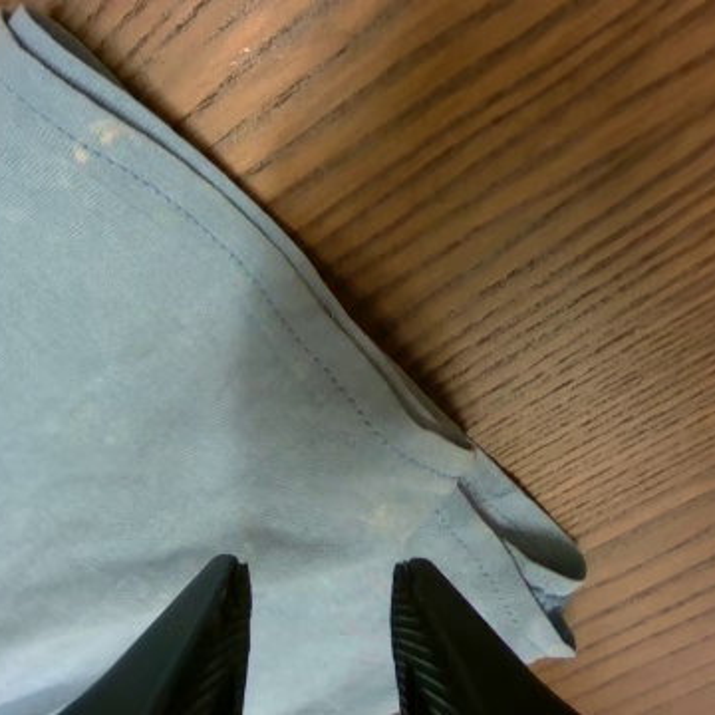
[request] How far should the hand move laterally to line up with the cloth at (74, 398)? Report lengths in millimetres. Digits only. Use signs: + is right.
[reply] -67
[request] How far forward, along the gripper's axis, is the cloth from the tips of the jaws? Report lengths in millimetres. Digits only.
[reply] 82
